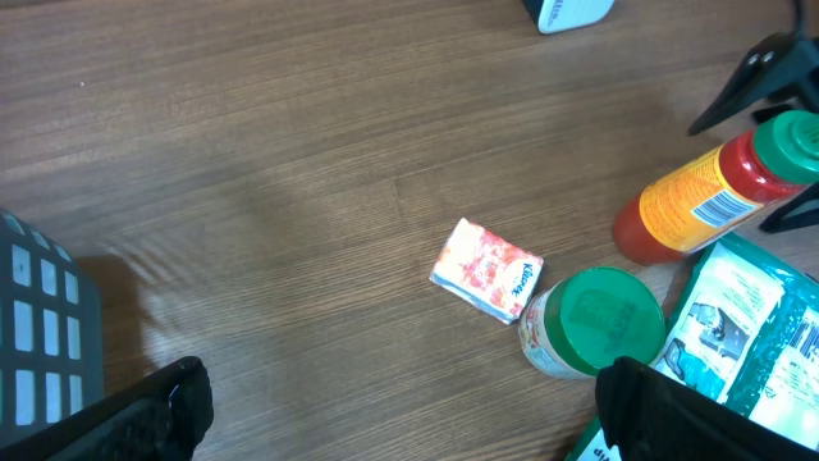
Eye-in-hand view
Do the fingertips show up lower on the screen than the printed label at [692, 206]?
Yes.
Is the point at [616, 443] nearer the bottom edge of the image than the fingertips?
Yes.
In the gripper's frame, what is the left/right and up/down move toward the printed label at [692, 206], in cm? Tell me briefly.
You'd move 19.0 cm right and 3.5 cm down.
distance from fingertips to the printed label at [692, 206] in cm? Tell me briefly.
Around 26.9 cm to the printed label at [692, 206].
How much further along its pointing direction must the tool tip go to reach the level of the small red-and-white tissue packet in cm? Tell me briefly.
The small red-and-white tissue packet is 20.0 cm ahead.
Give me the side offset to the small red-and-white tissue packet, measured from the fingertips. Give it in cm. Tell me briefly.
Approximately 5.6 cm right.
